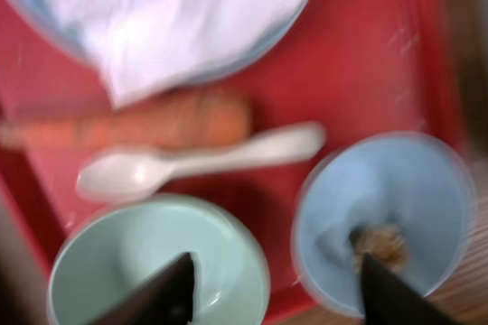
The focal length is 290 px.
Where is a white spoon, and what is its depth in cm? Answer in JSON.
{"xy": [198, 162], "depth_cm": 18.8}
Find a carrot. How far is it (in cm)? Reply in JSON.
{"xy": [144, 127], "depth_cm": 16.4}
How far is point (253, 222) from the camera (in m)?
0.22
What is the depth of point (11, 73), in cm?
17.4
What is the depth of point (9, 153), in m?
0.18
